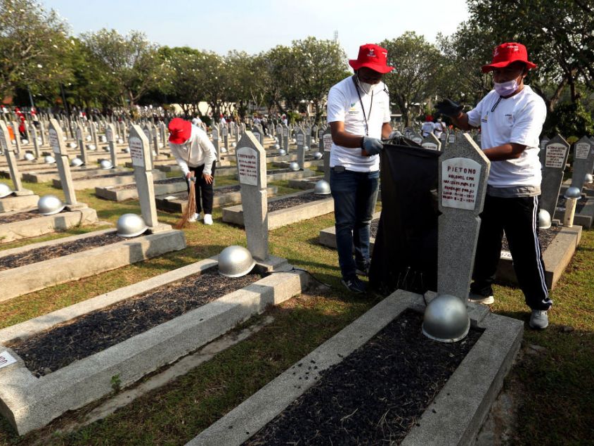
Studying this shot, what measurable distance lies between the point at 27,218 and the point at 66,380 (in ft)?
16.3

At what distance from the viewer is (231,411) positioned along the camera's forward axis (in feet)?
8.06

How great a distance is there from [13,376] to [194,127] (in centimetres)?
496

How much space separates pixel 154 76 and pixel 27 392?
38553 mm

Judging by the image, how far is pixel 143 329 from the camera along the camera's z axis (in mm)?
3423

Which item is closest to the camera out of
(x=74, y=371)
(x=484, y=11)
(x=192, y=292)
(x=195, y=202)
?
(x=74, y=371)

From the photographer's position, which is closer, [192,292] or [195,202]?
[192,292]

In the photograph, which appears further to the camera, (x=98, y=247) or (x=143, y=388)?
(x=98, y=247)

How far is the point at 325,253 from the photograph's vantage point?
5987 millimetres

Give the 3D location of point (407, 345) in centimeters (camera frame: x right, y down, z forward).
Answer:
(83, 92, 312)

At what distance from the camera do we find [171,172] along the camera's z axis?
12653 mm

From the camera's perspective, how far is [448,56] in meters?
36.6

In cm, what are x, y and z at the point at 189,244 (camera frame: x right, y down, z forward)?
(-167, 33, 625)

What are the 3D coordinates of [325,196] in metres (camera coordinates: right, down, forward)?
(0.61, -0.58, 8.99)

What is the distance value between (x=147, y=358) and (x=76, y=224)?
4.82m

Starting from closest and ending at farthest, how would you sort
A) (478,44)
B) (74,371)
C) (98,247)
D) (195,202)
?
(74,371), (98,247), (195,202), (478,44)

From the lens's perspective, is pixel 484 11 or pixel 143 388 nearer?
pixel 143 388

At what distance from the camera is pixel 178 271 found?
4527 millimetres

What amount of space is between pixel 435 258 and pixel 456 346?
985 mm

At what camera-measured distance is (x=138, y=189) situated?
604cm

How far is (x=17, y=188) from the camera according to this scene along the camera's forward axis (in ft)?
25.7

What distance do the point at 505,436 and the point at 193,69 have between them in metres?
45.0

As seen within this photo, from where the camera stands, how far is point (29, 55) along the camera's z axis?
68.5 feet
